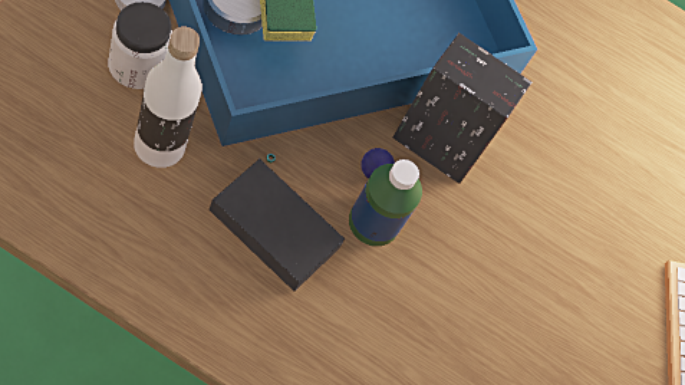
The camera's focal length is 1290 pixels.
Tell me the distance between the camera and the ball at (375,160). 1.51 metres
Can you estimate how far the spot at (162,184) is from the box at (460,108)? 0.35 metres
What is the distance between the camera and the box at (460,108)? 1.45 metres
